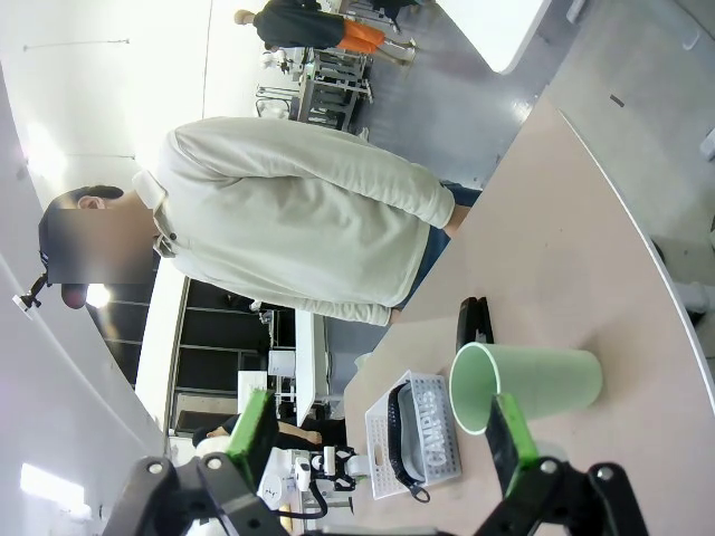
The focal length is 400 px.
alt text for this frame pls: Gripper camera view of a green cup and white basket on a table, with a person standing by.
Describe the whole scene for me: The image is rotated sideways and shows a bright workspace with a beige table holding a pale green cup, a white basket with items in it and a dark object. A person in an off-white shirt and a dark cap stands at the table, their face blurred out. Behind them are more people, other tables and some equipment, and black and green gripper fingers show at the bottom edge.
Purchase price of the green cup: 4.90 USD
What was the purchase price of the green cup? The green cup cost 4.90 USD.
Could you figure out which of the spot at [329, 308] and the pale green cup at [536, 385] is farther away? The spot at [329, 308].
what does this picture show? A sideways view from a gripper camera of a table with a green cup and a white basket, with a person in a light shirt and dark cap standing beside it.
